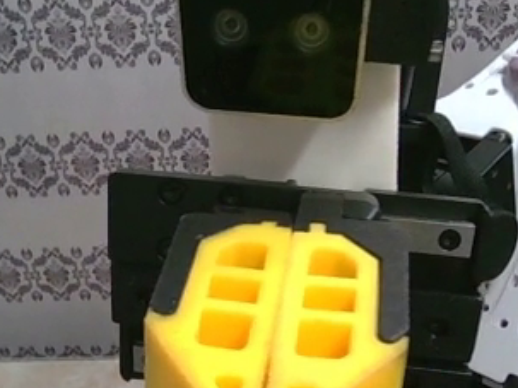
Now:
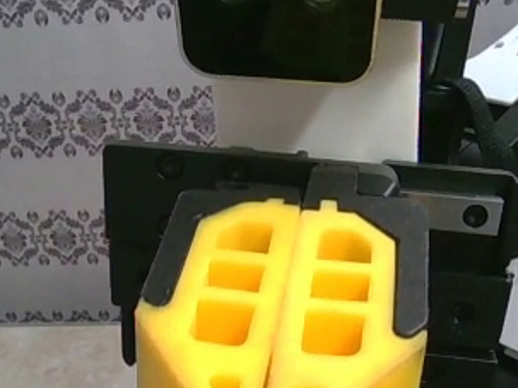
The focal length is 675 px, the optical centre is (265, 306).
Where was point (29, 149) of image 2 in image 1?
[24, 189]
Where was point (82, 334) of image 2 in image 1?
[75, 368]
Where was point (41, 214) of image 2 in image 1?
[35, 251]
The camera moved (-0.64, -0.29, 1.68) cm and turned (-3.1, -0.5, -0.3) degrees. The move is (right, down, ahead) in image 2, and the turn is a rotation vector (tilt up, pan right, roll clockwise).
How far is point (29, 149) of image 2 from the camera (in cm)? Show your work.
In image 1: (24, 189)
Lens distortion: small
Corrected for the turn = (24, 189) rotated by (3.1, 0.5, 0.3) degrees = (29, 150)
Shift in y = 150 − 149 = 1 px, too small to triangulate
Estimated depth ≈ 71.5 cm
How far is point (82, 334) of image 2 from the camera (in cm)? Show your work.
In image 1: (75, 368)
Lens distortion: small
Corrected for the turn = (75, 368) rotated by (3.1, 0.5, 0.3) degrees = (82, 330)
Shift in y = 330 − 334 = -4 px, too small to triangulate
Estimated depth ≈ 73.6 cm
